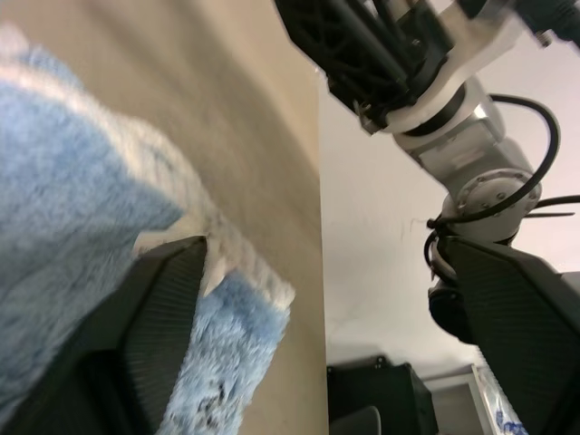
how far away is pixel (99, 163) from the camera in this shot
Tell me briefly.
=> The depth of pixel (99, 163) is 10.4 cm.
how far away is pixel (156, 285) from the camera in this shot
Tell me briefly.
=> The depth of pixel (156, 285) is 6.9 cm.
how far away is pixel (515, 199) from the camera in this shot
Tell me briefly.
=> The depth of pixel (515, 199) is 23.0 cm.
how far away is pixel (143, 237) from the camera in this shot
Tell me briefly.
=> The depth of pixel (143, 237) is 10.9 cm.
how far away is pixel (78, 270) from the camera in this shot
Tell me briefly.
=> The depth of pixel (78, 270) is 8.9 cm.
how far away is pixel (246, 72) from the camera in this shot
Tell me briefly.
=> The depth of pixel (246, 72) is 29.0 cm.
